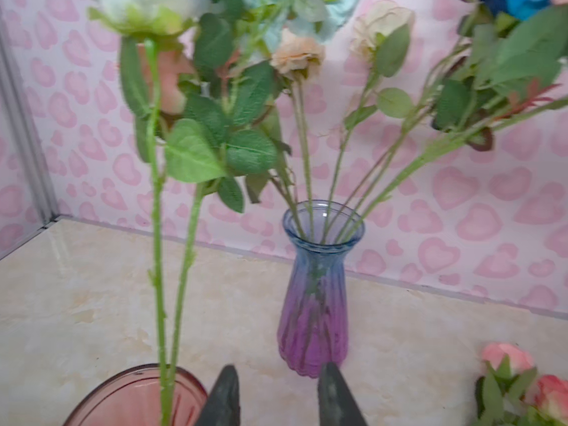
Q1. Say whether the green flower stem located at (149, 43) is less than 34 cm from the pincer tips. (yes/no)
A1. Yes

Q2. Say whether the purple vase located at (312, 328) is less than 50 cm from the pincer tips. (yes/no)
A2. Yes

